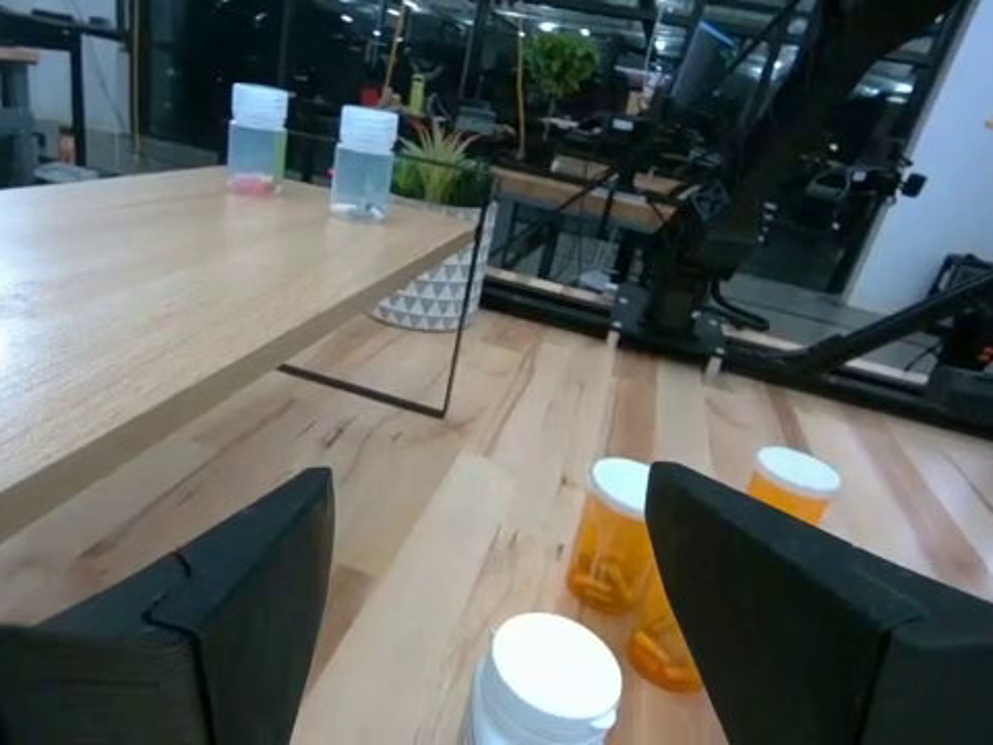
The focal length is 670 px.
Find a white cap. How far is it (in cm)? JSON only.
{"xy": [791, 468], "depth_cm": 37.6}
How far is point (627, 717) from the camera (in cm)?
28.5
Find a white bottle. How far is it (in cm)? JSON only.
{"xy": [549, 681], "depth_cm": 18.6}
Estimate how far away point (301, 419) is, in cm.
47.1
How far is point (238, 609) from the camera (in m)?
0.066
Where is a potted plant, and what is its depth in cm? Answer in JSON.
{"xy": [443, 179], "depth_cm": 63.3}
